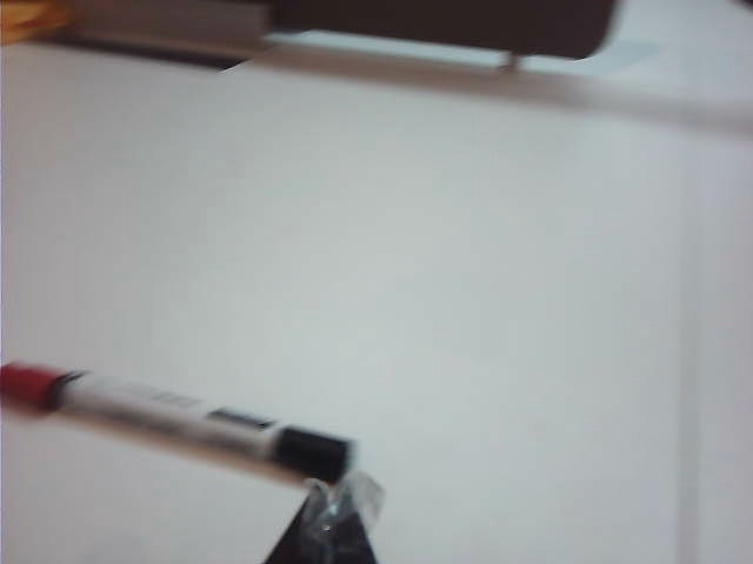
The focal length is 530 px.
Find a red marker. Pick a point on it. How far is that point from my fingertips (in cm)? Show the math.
Where the fingertips would meet: at (333, 488), depth ≈ 9.6 cm
Red marker: at (318, 455), depth ≈ 22.1 cm
Forward = object depth - fingertip depth = 22.1 - 9.6 = 12.5 cm
Right of the fingertips ≈ -1.8 cm
Down from the fingertips ≈ 3.5 cm
Distance = √(forward² + right² + down²) = √(12.5² + (-1.8)² + 3.5²) = 13.1 cm
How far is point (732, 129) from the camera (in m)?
0.51
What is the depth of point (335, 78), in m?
0.63
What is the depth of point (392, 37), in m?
0.68
